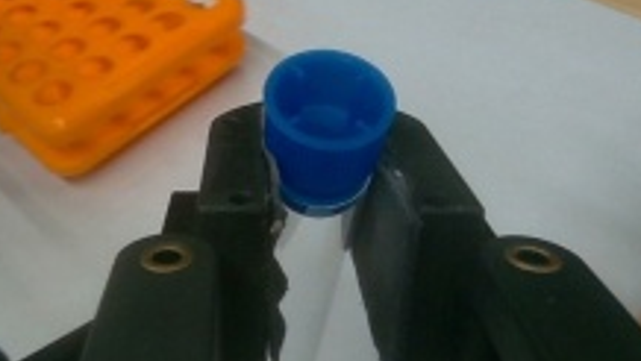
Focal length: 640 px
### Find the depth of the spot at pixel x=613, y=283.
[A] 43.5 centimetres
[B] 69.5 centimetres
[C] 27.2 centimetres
C

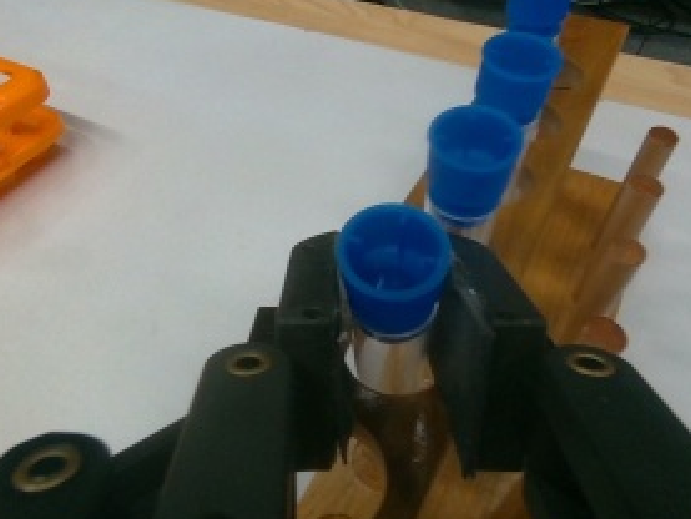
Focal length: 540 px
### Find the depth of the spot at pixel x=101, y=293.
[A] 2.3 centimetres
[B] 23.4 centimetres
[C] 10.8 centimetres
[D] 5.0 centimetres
B

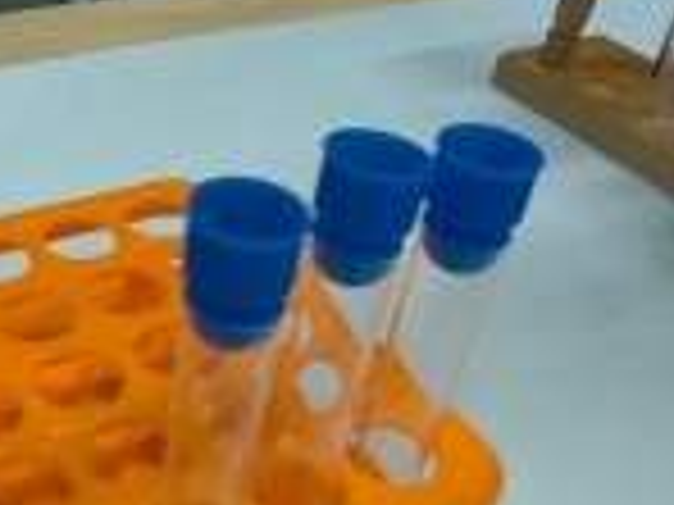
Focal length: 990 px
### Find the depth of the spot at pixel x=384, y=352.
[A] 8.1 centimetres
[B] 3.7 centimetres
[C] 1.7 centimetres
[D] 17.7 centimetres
D

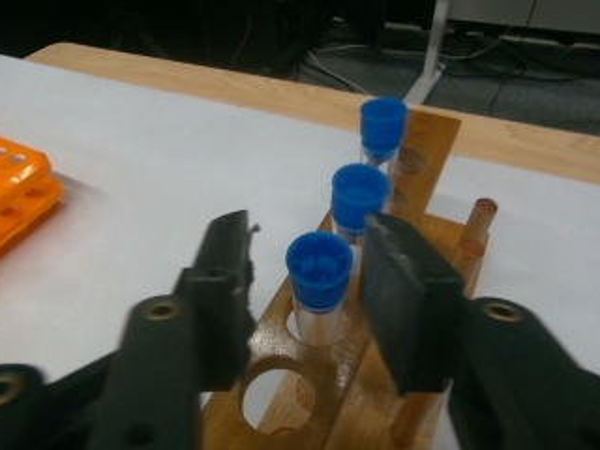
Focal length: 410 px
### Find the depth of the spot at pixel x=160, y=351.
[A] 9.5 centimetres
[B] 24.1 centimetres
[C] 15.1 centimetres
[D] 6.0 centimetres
D

